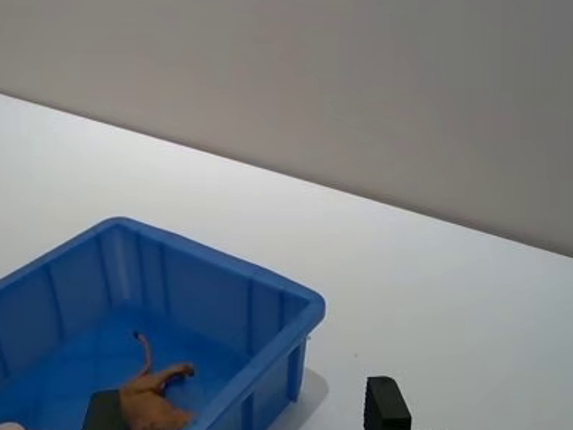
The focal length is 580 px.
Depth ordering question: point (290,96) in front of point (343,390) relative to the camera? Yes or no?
no
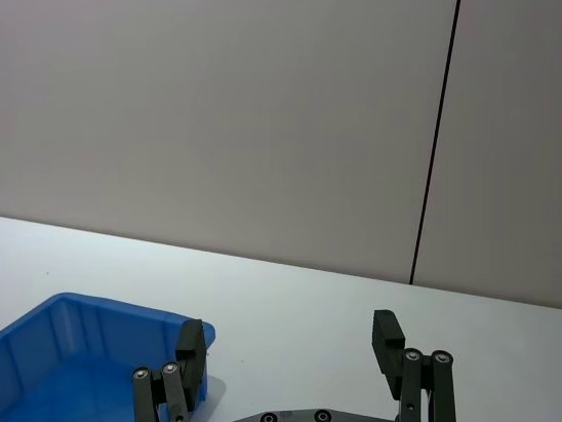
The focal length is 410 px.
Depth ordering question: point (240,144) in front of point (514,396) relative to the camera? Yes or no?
no
